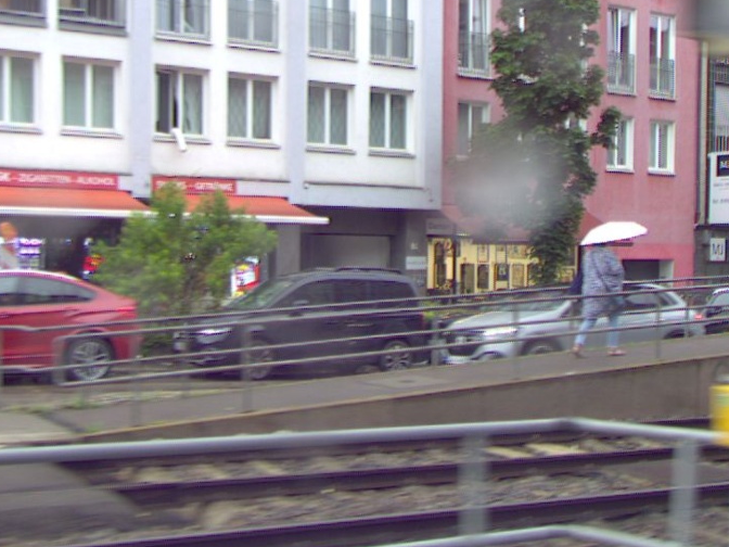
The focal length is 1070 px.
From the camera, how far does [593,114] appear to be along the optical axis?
2995 centimetres

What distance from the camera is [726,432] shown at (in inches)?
130

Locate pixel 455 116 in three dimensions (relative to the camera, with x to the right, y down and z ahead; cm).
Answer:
(231, -392, 2799)

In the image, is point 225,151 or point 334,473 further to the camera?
point 225,151

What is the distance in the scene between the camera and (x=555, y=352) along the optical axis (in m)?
14.8

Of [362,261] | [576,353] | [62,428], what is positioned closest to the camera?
[62,428]

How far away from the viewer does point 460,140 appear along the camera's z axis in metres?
28.2

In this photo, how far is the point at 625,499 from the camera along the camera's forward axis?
26.6 feet

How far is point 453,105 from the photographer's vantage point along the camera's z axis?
27906 mm

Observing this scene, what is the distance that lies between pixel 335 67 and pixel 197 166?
4191mm

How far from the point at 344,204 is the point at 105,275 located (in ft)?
26.3

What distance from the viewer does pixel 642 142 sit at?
31.1 m

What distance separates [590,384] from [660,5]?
34.5 ft

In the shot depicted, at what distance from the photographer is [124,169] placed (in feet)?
72.0

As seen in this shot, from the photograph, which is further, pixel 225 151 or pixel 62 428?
pixel 225 151

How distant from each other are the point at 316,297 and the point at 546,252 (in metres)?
11.9

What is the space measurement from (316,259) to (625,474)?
19.3 meters

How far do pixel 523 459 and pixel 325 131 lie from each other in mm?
16761

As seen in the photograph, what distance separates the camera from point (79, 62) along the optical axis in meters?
22.3

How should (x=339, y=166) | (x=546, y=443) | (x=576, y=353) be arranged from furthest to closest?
(x=339, y=166) > (x=576, y=353) > (x=546, y=443)

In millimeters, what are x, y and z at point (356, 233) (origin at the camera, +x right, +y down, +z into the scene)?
(-240, -987, 27650)

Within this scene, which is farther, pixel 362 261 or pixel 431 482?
pixel 362 261

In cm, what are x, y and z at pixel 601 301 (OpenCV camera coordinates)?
(317, 36, 1469)
